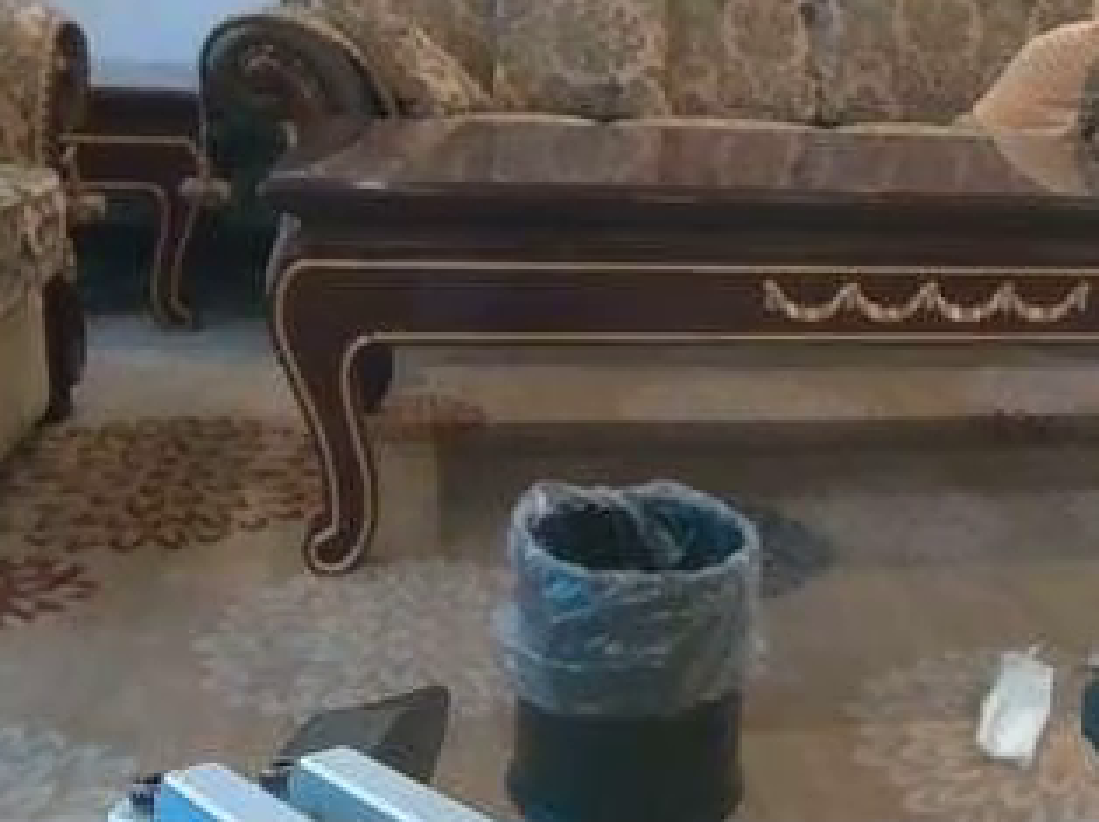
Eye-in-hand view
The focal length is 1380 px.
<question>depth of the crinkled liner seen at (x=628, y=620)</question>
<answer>about 1184 mm</answer>
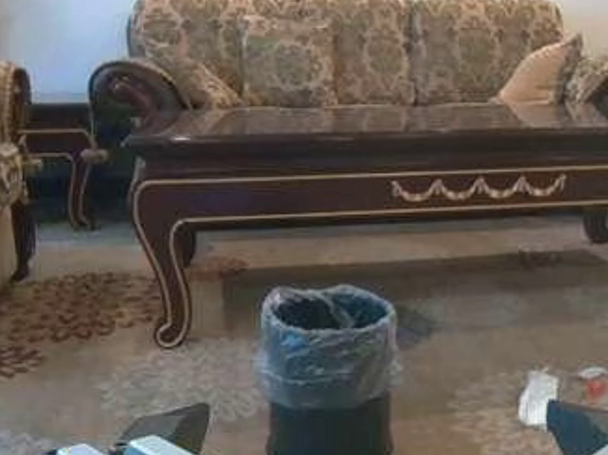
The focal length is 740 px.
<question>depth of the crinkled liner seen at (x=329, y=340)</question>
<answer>about 1173 mm</answer>
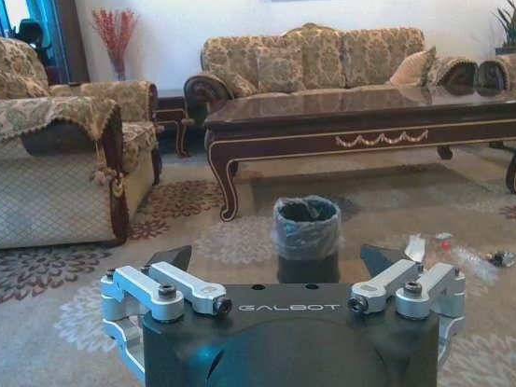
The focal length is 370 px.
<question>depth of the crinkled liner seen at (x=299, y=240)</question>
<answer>about 1203 mm</answer>
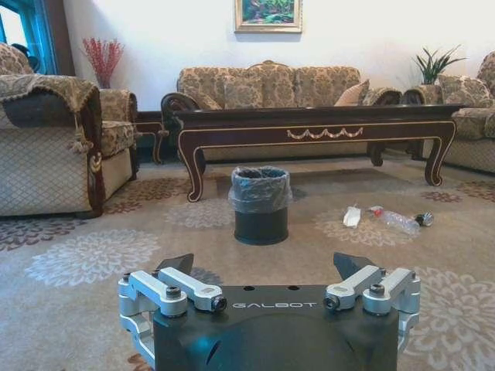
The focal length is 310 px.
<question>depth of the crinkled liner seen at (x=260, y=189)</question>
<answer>about 1132 mm</answer>
